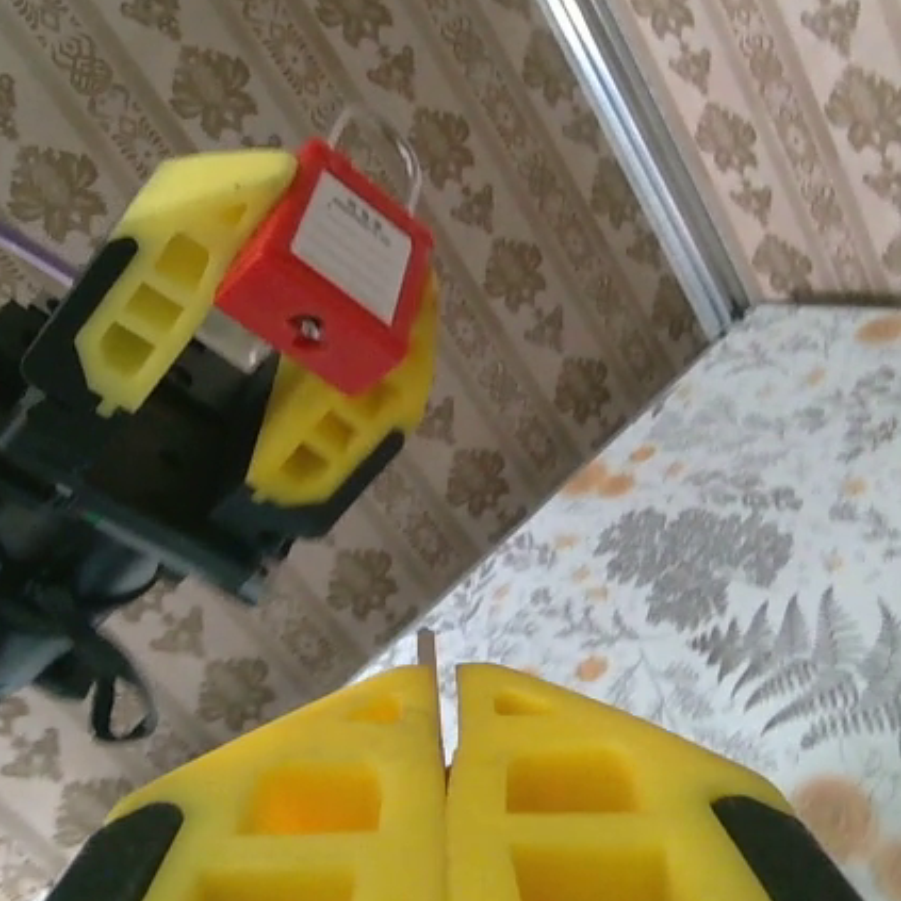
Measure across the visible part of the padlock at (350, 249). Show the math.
Real span ≈ 3.8 cm
Edges: (278, 205), (423, 293)
Span in the image = √((423 - 278)² + (293 - 205)²) = 170 px
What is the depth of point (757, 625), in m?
0.490
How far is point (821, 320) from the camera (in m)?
0.717
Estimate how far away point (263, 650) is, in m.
0.715
